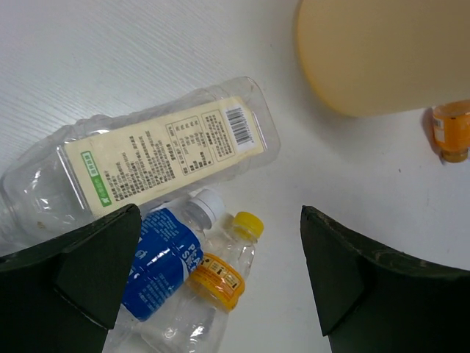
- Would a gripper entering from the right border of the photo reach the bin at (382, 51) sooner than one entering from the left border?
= yes
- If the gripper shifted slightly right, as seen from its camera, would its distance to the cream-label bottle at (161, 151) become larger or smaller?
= larger
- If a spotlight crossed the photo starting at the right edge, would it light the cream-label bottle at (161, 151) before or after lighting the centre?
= after
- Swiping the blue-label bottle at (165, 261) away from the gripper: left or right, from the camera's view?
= left
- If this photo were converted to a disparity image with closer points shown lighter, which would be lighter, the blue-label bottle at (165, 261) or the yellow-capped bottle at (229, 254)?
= the blue-label bottle
